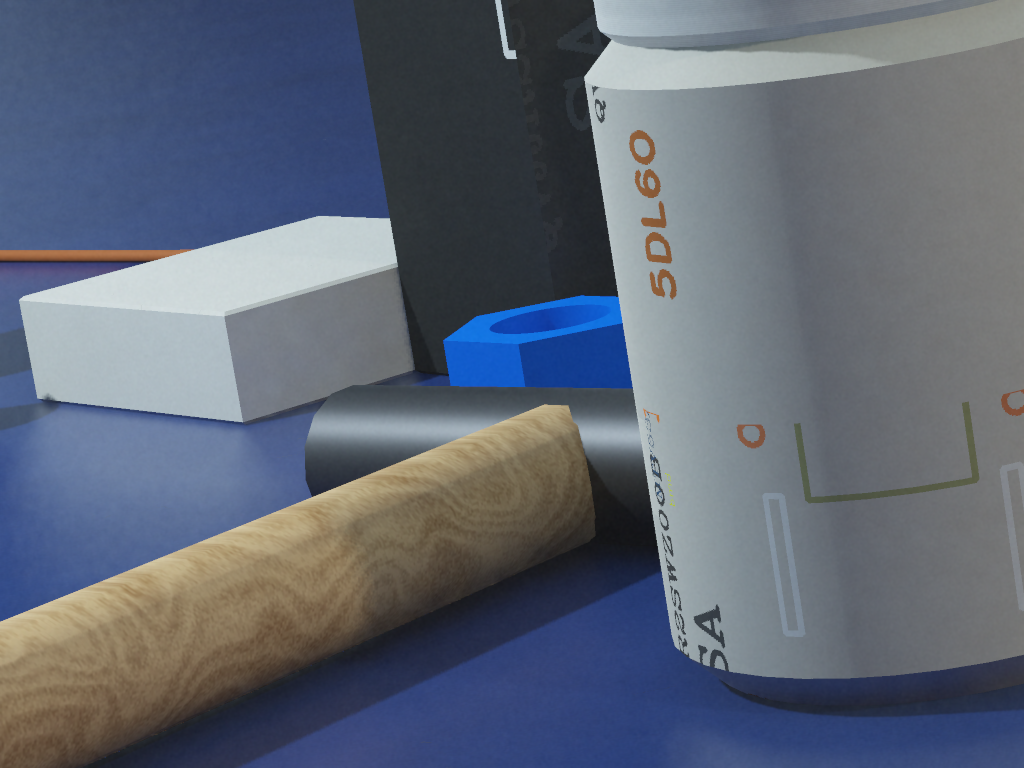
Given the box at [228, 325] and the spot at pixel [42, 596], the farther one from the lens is the box at [228, 325].
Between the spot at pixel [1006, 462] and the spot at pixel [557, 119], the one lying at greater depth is the spot at pixel [557, 119].
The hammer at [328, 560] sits 613 mm from the camera.
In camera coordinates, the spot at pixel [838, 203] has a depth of 533 mm.
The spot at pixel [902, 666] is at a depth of 546 mm.
